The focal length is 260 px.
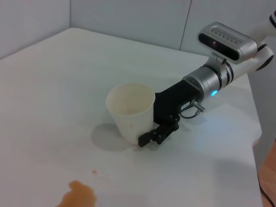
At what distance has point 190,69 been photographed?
2.451 feet

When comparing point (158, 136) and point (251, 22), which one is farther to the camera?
point (251, 22)

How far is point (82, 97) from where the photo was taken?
528 millimetres

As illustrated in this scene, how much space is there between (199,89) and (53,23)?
1.792 feet

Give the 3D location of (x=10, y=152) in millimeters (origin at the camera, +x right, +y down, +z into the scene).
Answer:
(-174, 67, 372)

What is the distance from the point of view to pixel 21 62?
2.035 feet

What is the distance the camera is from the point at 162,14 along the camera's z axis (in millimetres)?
831

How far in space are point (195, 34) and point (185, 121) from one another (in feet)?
1.41

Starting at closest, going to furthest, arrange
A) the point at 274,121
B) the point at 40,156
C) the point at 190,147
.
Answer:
the point at 40,156 → the point at 190,147 → the point at 274,121

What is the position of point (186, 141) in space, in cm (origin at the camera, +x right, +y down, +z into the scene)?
(8.8, 6.4, 45.3)

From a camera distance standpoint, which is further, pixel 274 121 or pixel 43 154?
pixel 274 121

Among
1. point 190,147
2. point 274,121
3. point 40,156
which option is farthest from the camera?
point 274,121

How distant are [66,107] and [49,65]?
0.19 m

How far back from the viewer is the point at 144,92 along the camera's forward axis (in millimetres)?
424

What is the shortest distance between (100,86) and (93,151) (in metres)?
0.21

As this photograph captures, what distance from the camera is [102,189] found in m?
0.34

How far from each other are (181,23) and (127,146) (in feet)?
1.79

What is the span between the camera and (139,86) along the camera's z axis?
425 mm

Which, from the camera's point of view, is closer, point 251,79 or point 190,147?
point 190,147

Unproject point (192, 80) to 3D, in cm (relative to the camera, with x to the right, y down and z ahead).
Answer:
(10.3, -4.4, 47.2)

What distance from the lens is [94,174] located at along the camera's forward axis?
1.178 ft

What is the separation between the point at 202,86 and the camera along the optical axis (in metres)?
0.46

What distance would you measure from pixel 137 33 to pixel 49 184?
652mm
